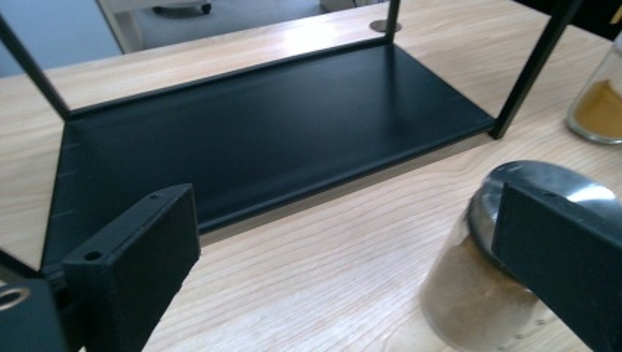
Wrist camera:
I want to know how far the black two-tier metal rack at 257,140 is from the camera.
30.8 centimeters
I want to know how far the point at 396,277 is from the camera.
22.1 centimeters
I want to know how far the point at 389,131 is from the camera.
31.0 centimeters
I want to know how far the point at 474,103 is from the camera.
33.6 centimeters
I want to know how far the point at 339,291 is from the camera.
21.6 centimeters
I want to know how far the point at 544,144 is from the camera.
30.7 centimeters
